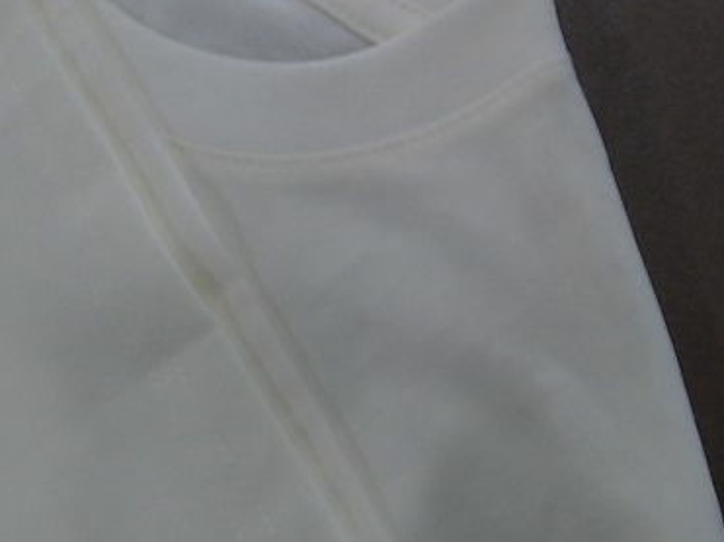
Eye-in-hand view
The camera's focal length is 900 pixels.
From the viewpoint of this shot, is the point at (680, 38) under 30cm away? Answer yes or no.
Yes.

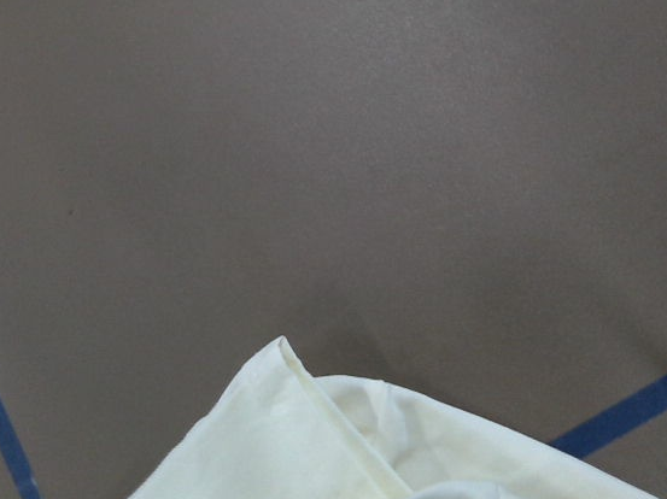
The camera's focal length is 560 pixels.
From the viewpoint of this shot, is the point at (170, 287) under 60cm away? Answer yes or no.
Yes.

